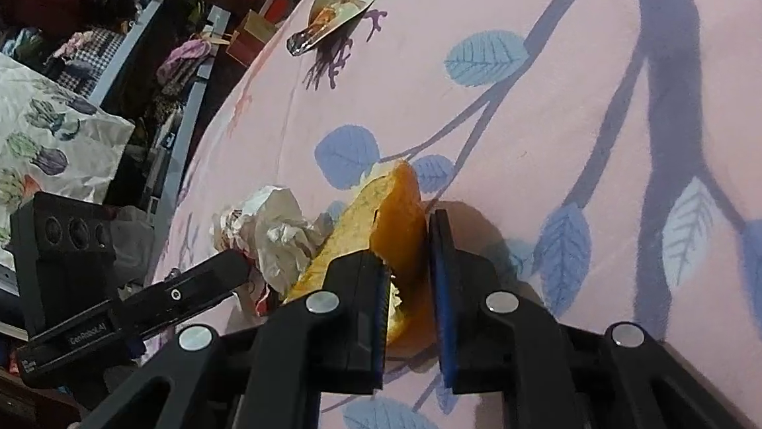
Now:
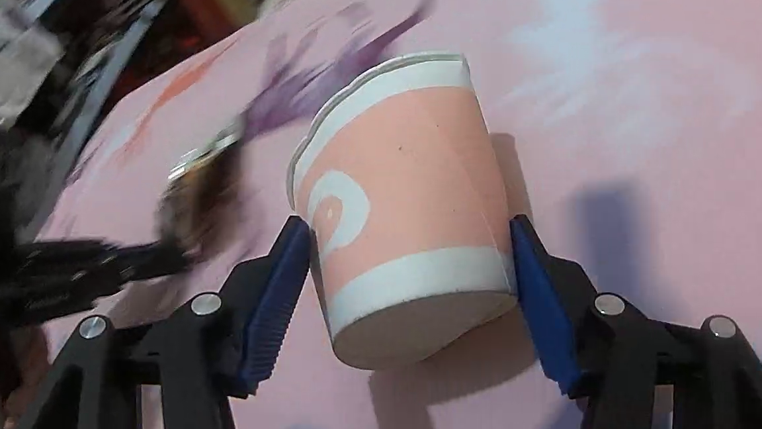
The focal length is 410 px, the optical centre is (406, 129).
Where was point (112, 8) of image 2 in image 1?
[167, 82]
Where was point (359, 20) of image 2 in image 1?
out of view
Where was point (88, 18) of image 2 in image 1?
[147, 97]
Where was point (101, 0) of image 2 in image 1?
[154, 78]
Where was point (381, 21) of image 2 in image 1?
out of view
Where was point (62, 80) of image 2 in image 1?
[140, 154]
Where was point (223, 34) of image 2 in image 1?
hidden
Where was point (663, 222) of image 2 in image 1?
out of view
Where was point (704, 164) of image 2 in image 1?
out of view
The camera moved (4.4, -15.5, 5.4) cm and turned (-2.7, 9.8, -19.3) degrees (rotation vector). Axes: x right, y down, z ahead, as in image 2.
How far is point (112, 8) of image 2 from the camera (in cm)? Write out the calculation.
Match in image 1: (167, 82)
Lens distortion: too large to triangulate
Depth by eye ≈ 125.7 cm
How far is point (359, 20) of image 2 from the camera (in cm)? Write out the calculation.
Match in image 1: out of view, so can't triangulate
Depth by eye ≈ 30.5 cm
